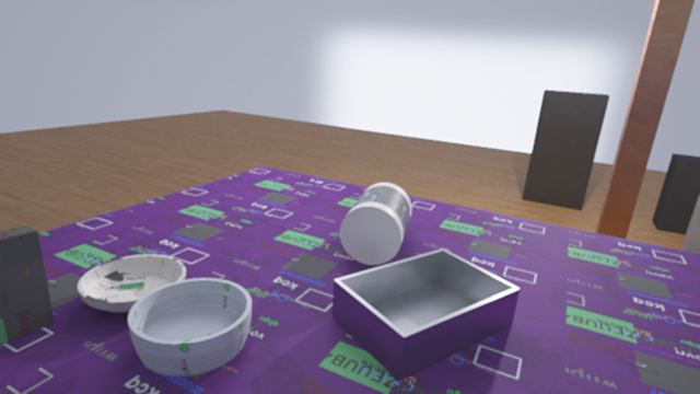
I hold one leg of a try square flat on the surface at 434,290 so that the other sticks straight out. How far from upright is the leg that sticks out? 0°
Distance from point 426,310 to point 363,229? 116 millimetres
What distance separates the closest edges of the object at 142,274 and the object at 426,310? 137 millimetres
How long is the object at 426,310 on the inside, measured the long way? 127 millimetres
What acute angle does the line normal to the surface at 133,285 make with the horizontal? 90°
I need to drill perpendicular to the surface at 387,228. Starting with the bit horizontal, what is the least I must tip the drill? 0°
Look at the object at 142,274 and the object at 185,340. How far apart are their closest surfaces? 5 millimetres
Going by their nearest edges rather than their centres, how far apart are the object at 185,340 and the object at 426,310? 70 millimetres
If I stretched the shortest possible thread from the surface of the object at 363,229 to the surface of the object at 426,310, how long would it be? 40 millimetres
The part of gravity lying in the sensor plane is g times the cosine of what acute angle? 18°
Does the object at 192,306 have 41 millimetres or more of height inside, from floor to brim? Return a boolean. false
